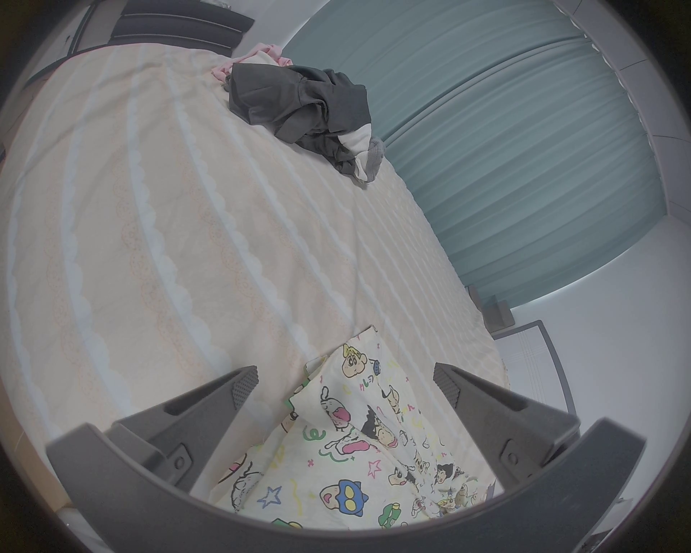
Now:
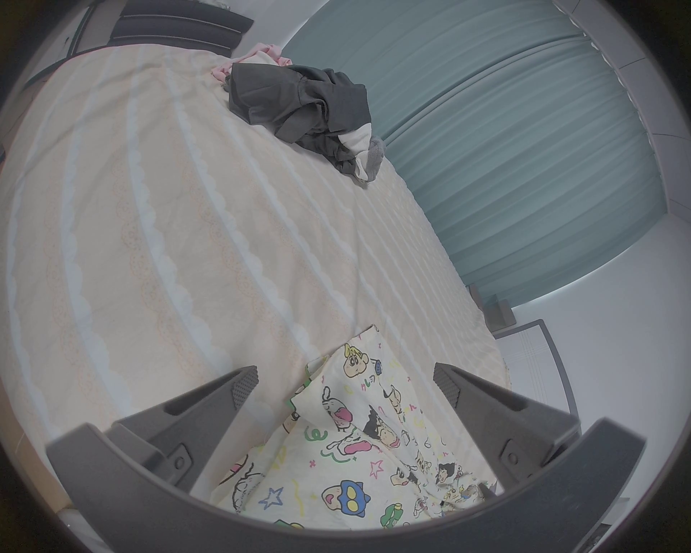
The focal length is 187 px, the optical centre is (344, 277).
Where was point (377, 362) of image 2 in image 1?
[375, 362]
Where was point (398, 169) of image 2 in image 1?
[398, 169]
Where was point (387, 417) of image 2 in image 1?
[385, 417]
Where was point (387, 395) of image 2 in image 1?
[385, 396]
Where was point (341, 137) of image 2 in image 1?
[341, 138]
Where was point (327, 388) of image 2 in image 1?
[326, 388]
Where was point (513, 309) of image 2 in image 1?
[512, 310]
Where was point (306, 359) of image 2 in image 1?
[304, 359]
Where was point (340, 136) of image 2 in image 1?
[340, 137]
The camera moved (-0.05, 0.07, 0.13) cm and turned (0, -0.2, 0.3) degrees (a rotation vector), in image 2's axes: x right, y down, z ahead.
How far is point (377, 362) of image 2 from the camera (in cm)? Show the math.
Match in image 1: (375, 362)
Lens distortion: small
With the camera's turn undone = (375, 362) rotated by (0, 0.2, -0.3) degrees = (376, 362)
Disparity in x = 376 - 377 = -1 px, too small to triangulate
Depth by eye ≈ 23.5 cm
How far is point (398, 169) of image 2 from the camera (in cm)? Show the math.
Match in image 1: (398, 169)
Lens distortion: too large to triangulate
Depth by eye ≈ 128.0 cm
